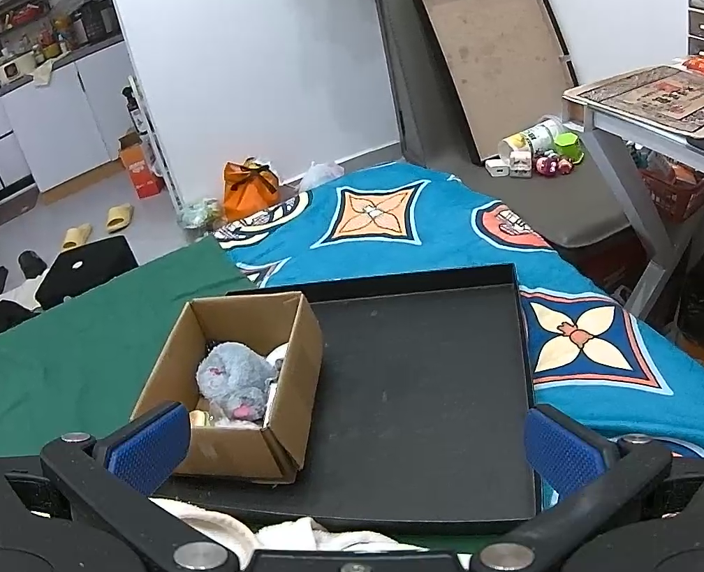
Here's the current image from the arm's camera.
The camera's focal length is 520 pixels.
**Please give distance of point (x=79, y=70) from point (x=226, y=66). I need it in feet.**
4.3

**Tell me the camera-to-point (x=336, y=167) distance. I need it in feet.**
5.9

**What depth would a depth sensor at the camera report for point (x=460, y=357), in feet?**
1.9

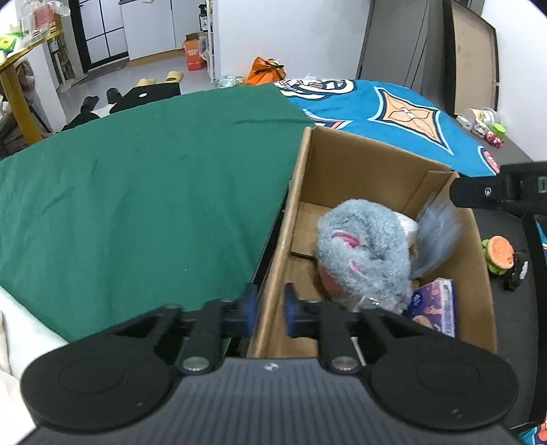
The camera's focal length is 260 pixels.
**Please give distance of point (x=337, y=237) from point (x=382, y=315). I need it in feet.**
0.3

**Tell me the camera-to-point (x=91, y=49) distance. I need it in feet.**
5.8

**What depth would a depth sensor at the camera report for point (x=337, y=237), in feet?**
0.6

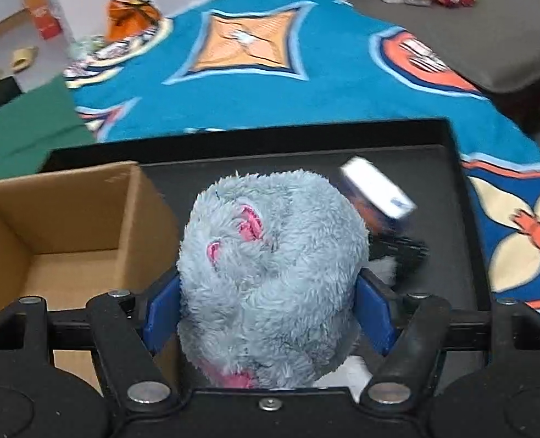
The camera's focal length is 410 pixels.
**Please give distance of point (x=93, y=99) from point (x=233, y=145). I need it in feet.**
0.9

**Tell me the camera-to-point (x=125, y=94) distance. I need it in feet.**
1.6

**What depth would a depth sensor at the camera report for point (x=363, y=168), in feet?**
0.8

